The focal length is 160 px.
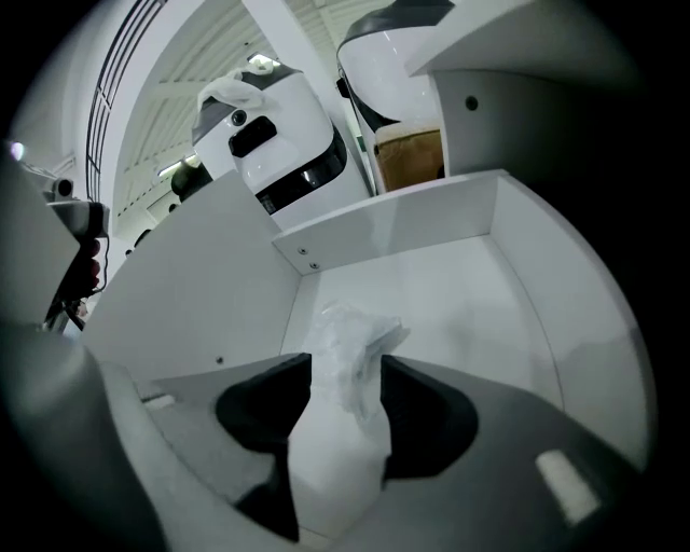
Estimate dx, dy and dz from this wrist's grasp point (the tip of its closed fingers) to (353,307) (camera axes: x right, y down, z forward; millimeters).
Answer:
(16, -14, 90)

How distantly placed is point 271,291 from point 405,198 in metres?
0.202

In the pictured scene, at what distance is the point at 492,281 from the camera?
14.5 centimetres

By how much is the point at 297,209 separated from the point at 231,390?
66.0 cm

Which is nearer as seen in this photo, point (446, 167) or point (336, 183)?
point (446, 167)

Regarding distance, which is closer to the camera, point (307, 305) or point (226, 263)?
point (226, 263)

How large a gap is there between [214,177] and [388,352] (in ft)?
2.568

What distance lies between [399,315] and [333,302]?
8.8 centimetres

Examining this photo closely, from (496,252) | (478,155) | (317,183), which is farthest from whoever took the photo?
(317,183)

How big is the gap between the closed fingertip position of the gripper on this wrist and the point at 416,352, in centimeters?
8.8

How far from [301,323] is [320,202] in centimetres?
53.0

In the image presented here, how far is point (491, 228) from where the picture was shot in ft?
0.547

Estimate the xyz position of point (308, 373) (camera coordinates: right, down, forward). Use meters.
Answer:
(-0.023, 0.061, 0.092)

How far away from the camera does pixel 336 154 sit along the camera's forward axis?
525 millimetres

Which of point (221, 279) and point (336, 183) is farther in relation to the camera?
point (336, 183)

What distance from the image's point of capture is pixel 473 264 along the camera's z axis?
166mm

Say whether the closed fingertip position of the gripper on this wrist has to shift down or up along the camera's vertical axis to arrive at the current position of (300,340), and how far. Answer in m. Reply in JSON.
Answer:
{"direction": "down", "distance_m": 0.032}

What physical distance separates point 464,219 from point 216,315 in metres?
0.298

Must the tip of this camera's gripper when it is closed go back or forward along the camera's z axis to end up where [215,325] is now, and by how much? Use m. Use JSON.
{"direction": "forward", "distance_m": 0.023}

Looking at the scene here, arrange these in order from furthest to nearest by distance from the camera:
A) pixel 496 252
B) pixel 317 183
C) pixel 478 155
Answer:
1. pixel 317 183
2. pixel 496 252
3. pixel 478 155

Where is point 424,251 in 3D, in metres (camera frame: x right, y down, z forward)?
(0.107, -0.033, 0.207)

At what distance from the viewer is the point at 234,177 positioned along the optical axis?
0.542 ft

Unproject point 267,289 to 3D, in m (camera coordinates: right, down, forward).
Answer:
(-0.102, 0.018, 0.203)

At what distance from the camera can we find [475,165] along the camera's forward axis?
0.446 feet

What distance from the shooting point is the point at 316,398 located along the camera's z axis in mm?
151

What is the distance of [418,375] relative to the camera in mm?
63

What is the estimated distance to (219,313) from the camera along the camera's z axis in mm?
136
